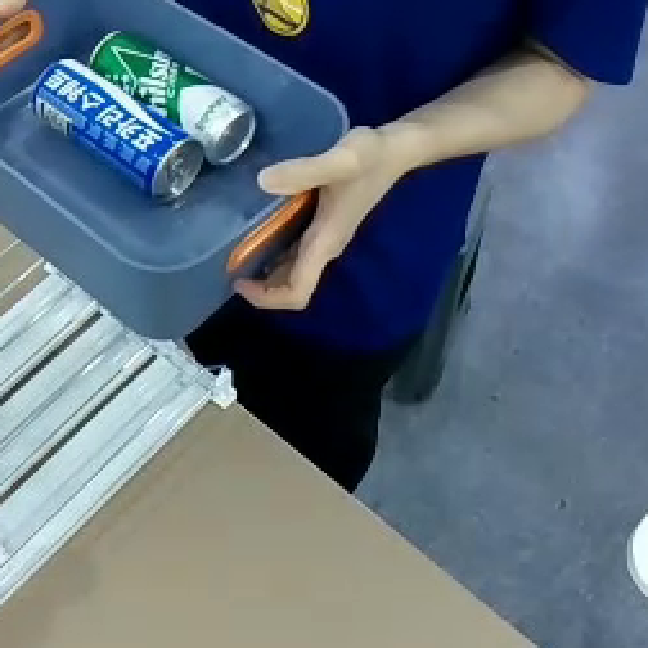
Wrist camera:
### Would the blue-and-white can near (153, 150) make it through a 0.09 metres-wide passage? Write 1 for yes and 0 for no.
1

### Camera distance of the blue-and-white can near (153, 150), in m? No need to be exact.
0.61 metres

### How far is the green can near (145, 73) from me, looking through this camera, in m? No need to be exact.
0.65 metres

